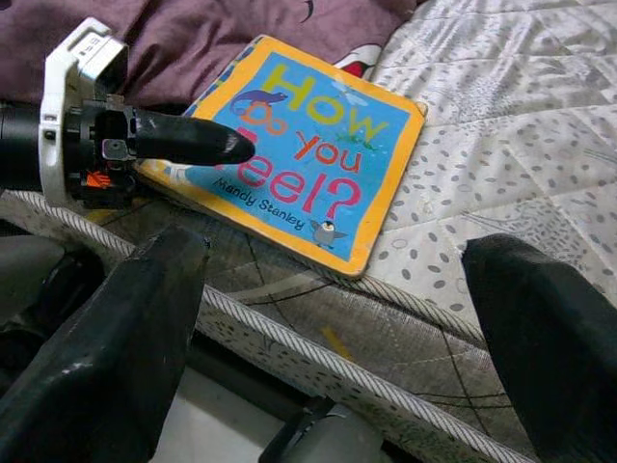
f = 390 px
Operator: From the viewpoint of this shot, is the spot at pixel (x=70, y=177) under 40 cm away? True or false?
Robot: true
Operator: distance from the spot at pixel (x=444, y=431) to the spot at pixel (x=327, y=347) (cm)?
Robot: 9.6
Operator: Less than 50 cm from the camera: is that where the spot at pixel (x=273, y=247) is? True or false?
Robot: true
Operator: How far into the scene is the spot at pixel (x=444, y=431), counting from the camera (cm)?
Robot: 26.4
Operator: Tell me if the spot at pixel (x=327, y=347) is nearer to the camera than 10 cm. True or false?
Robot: false
